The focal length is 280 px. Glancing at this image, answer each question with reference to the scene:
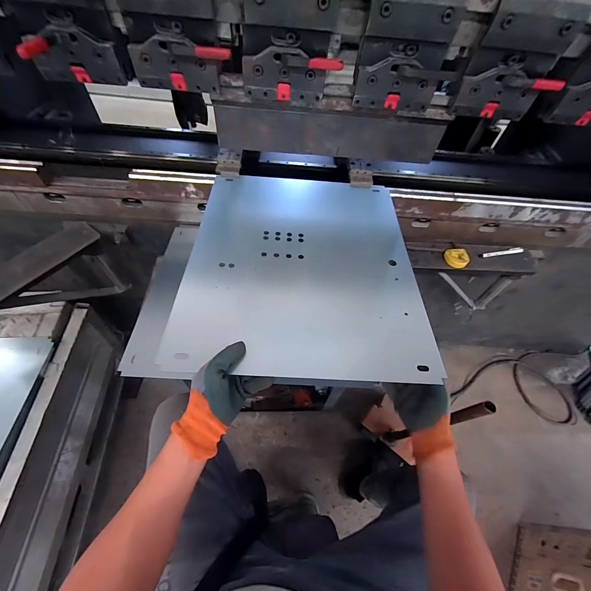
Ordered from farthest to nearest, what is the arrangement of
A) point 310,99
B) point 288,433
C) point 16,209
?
point 288,433 > point 16,209 > point 310,99

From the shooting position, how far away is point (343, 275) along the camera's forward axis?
0.575 metres

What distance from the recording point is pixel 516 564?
3.322ft

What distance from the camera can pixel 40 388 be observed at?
721mm

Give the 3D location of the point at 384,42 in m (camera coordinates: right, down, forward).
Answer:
(0.155, -0.440, 0.493)

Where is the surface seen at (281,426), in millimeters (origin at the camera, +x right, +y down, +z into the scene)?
(-61, 550, 1194)

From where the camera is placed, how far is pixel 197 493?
0.515 metres

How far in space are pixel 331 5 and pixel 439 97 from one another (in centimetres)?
25.6

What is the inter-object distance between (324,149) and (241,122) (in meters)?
0.194

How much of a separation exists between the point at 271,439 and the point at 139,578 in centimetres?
90.7

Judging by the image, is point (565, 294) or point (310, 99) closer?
point (310, 99)

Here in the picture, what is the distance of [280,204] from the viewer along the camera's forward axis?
2.218ft

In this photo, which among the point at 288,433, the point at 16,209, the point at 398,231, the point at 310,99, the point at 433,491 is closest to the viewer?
the point at 433,491

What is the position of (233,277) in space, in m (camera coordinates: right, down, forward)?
(-0.118, -0.034, 0.536)

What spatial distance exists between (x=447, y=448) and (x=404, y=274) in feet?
1.035

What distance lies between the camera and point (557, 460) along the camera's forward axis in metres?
1.264

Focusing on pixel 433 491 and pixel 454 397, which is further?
pixel 454 397

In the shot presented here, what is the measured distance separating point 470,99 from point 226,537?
0.939m

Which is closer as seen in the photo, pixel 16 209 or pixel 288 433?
pixel 16 209

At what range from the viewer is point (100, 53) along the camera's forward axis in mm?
504

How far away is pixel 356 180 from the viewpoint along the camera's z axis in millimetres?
757

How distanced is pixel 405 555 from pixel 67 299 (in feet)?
3.452

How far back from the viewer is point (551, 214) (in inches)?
31.24
